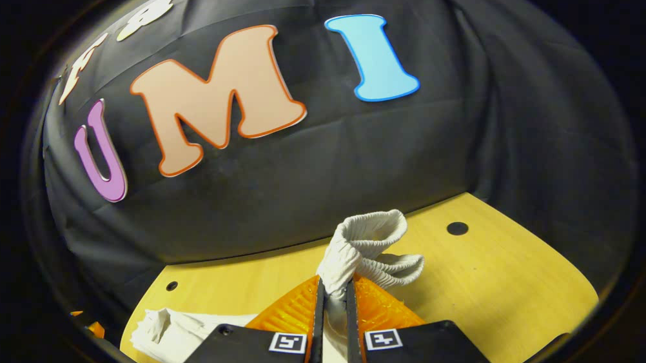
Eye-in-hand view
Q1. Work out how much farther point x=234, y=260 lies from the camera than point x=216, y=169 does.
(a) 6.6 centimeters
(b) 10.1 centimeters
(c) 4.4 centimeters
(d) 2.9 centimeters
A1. b

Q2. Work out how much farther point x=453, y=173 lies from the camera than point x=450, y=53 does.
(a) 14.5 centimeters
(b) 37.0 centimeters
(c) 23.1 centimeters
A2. a

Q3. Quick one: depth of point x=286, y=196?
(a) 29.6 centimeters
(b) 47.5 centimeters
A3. b

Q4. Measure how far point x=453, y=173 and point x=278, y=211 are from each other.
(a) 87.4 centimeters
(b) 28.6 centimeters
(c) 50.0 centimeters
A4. c

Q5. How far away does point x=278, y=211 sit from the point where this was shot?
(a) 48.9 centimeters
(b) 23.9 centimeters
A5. a

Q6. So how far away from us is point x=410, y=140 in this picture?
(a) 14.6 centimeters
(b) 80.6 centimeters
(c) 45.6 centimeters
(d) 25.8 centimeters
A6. c

